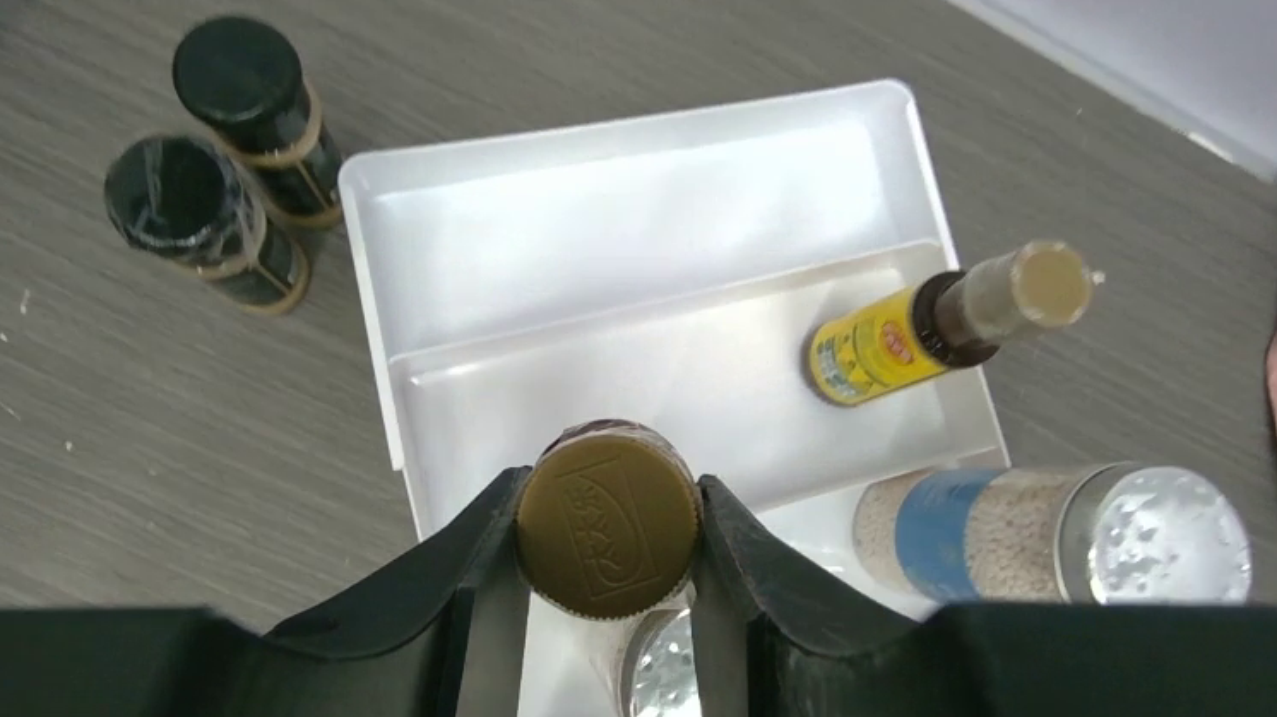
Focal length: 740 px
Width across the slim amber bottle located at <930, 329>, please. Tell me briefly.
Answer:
Close to 34 mm.
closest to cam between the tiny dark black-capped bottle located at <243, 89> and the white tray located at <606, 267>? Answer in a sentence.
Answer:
The tiny dark black-capped bottle is closest.
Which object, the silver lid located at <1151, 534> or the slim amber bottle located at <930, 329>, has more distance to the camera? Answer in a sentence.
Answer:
I think the slim amber bottle.
